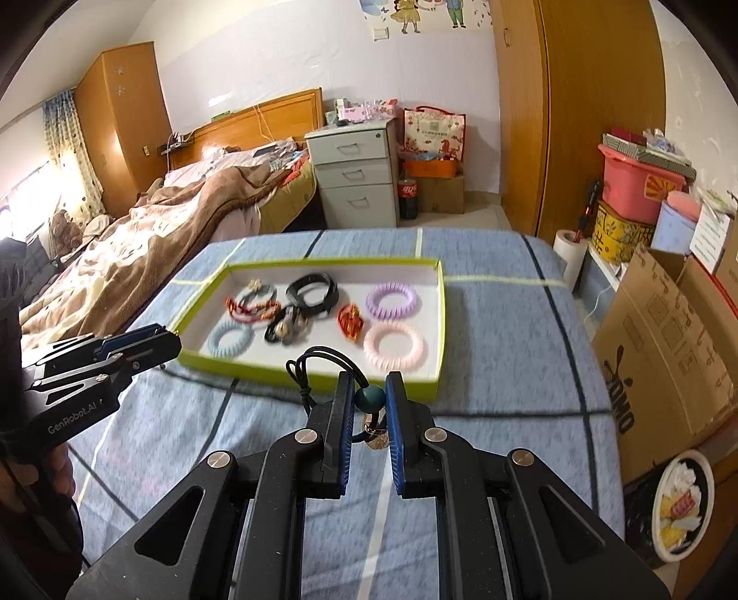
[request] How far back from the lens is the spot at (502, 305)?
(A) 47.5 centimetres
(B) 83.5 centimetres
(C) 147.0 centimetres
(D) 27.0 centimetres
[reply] (D) 27.0 centimetres
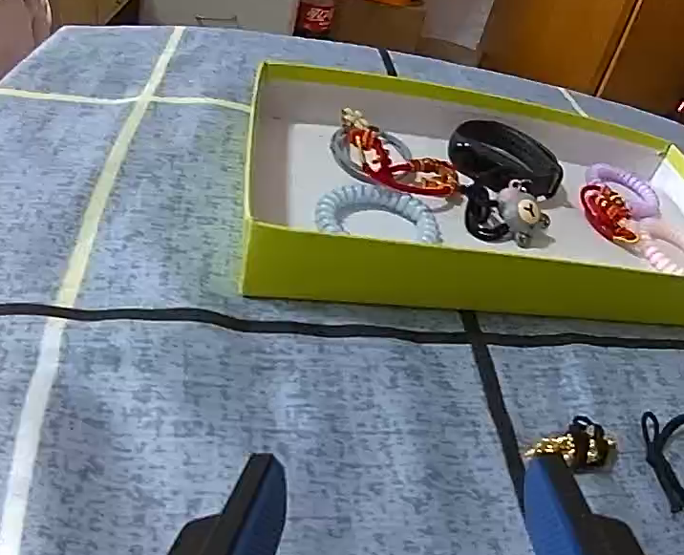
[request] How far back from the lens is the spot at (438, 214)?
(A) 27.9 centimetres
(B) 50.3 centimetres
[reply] (A) 27.9 centimetres
